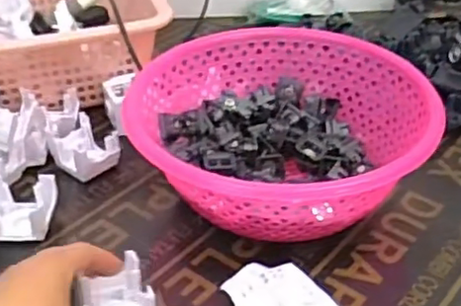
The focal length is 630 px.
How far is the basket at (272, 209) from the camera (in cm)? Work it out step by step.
Opposite edges: (121, 124), (445, 124)
Actual size ≈ 29.2 cm
Size in the image = 445 - 121 = 324 px
Depth = focal length * actual size / size in the image = 630 * 29.2 / 324 = 56.8 cm
